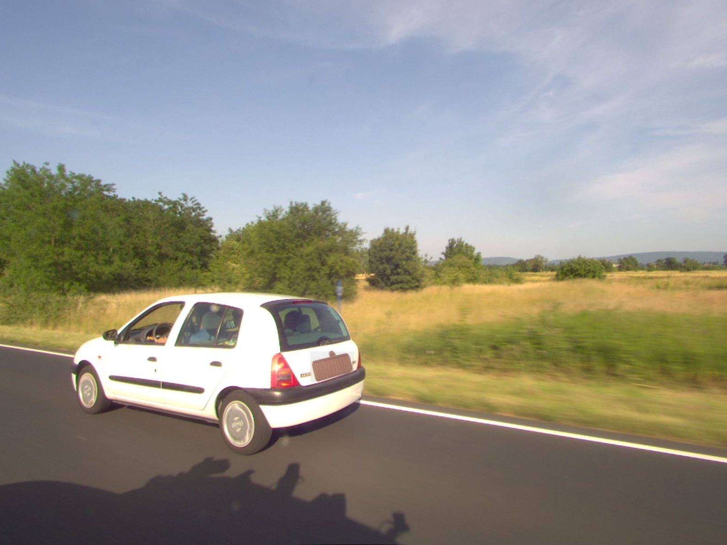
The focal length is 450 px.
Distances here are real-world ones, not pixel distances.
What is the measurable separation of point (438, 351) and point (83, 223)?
92.5 ft

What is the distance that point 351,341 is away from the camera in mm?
3584

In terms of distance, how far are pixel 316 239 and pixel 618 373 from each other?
2318 centimetres

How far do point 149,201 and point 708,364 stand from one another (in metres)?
59.0

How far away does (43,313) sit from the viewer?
68.3ft

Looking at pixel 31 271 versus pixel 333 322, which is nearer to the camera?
pixel 333 322

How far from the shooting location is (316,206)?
29.0 metres

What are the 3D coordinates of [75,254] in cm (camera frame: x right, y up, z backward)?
(-1866, 112, -2838)

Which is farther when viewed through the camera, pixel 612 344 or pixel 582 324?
pixel 582 324

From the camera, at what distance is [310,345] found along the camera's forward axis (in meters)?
3.69

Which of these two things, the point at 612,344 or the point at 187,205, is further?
the point at 187,205

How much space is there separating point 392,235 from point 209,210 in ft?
98.2

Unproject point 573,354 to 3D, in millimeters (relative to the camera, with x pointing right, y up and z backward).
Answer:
(4336, -1621, -9310)

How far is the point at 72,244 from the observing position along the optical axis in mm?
29422

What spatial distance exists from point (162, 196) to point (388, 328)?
5034 centimetres

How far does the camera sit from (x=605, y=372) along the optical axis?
897 centimetres

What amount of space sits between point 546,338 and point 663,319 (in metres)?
3.46

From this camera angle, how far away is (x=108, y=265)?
3120cm

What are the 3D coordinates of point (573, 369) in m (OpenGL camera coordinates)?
(4.36, -1.95, -9.38)

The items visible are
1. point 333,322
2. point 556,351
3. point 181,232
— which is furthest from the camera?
point 181,232

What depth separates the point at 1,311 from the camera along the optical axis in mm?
22493

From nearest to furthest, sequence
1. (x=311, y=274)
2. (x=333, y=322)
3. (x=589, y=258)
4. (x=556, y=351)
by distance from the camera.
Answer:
1. (x=333, y=322)
2. (x=556, y=351)
3. (x=311, y=274)
4. (x=589, y=258)

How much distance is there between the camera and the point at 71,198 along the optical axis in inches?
1175
